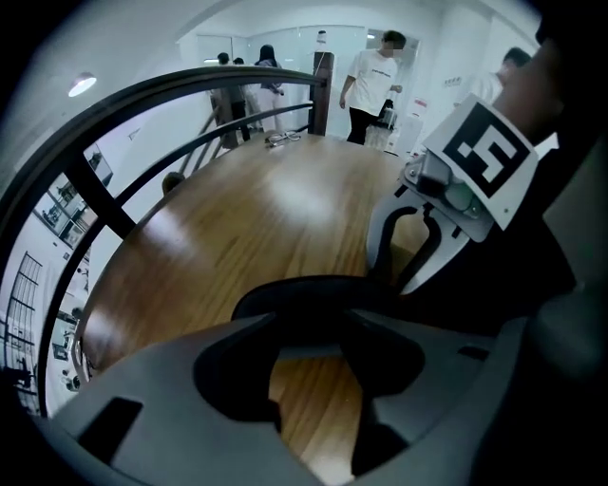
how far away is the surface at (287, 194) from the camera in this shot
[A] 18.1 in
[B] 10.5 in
B
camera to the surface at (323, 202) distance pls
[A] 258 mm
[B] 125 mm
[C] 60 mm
A
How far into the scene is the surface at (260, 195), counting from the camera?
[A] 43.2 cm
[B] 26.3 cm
B
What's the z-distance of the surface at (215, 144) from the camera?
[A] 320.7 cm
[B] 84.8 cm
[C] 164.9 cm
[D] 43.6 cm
C
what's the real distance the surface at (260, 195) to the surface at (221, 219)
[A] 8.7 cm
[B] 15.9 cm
A
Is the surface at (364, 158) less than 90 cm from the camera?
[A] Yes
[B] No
A
